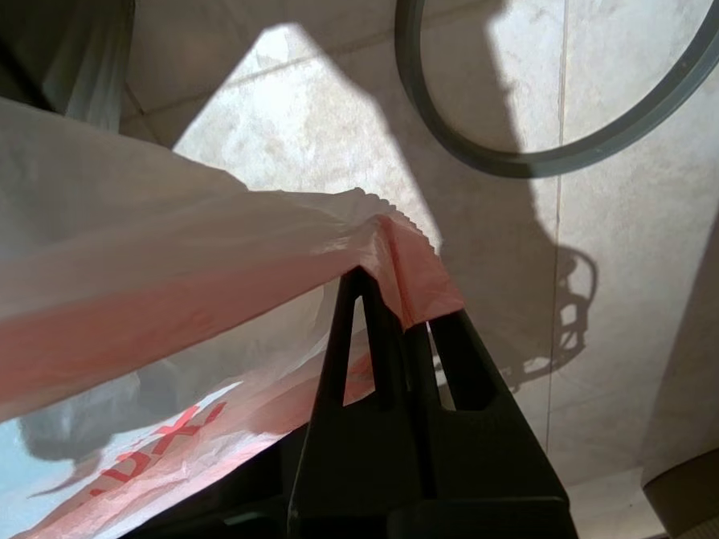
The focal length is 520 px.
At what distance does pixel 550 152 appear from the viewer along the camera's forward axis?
44.1cm

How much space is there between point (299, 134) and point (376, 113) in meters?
0.060

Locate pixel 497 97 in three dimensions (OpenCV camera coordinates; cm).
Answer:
(10.5, -13.2, 39.6)

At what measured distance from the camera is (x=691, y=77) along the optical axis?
1.319 ft

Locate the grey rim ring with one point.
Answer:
(524, 165)

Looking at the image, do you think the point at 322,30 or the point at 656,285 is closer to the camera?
the point at 322,30

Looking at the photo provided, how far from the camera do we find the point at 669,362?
0.731 m

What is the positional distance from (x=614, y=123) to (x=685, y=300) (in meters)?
0.316

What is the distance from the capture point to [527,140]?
0.428 meters

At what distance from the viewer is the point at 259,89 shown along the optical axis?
0.355 metres

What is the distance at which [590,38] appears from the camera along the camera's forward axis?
37.9 cm

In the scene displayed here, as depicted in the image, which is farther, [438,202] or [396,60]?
[438,202]

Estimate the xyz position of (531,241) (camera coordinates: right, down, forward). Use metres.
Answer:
(0.168, -0.028, 0.512)

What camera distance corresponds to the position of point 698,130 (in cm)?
45.8

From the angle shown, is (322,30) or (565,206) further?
(565,206)

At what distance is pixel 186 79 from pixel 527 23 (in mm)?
239

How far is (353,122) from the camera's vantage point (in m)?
0.387

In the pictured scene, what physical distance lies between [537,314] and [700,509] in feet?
2.242
